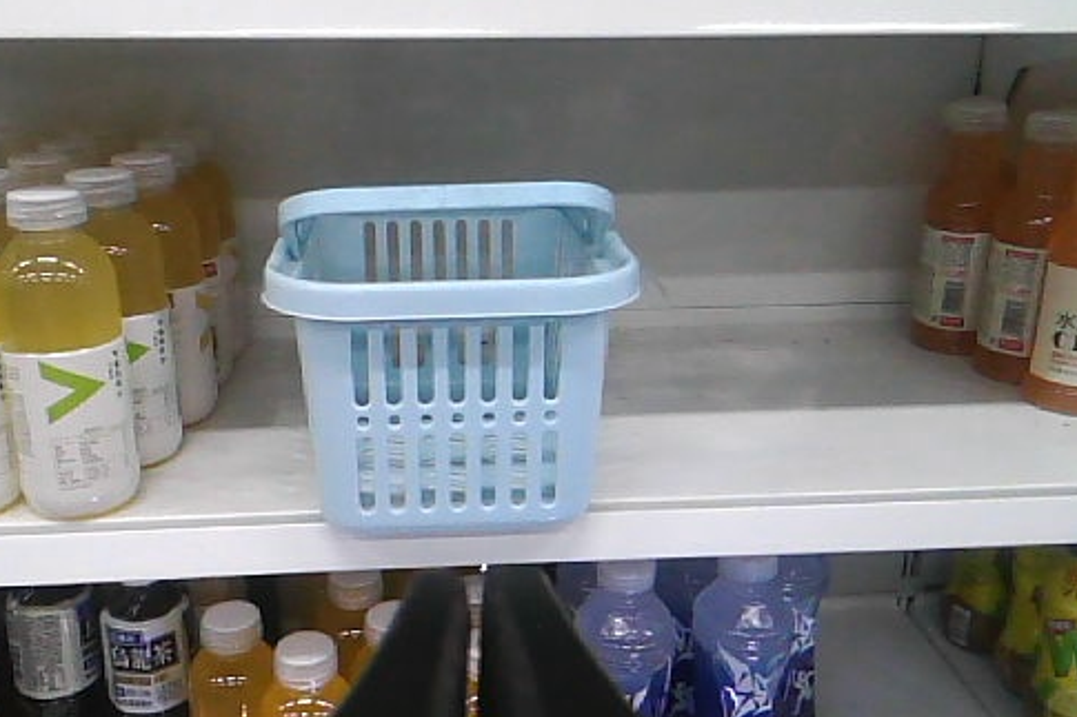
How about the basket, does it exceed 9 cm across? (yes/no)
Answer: yes
